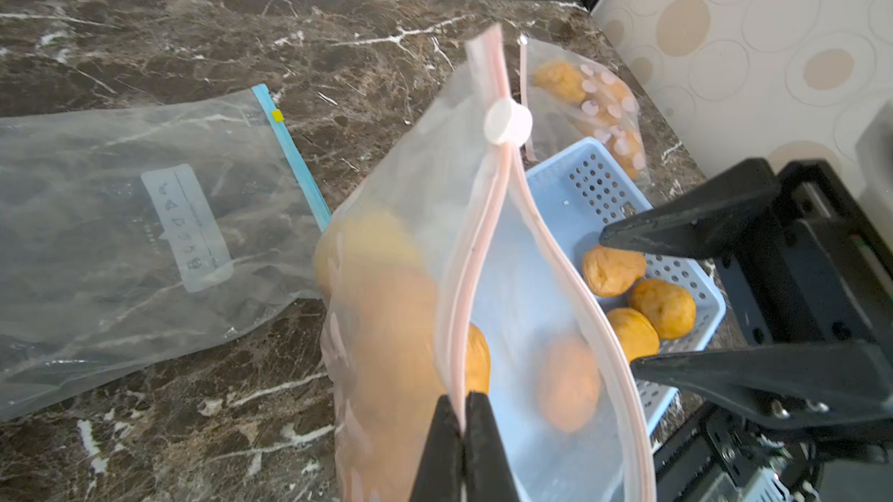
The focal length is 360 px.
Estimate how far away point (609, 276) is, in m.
0.435
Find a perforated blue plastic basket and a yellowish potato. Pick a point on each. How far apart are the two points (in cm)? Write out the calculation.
Perforated blue plastic basket: at (581, 187), depth ≈ 51.4 cm
Yellowish potato: at (663, 300), depth ≈ 40.9 cm
Offset across the image ≈ 14.0 cm
Depth offset = 51.4 − 40.9 = 10.5 cm
Straight-line distance = √(offset across the image² + depth offset²) = √(14.0² + 10.5²) = 17.5 cm
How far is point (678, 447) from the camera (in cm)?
42.1
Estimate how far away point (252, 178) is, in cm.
37.1
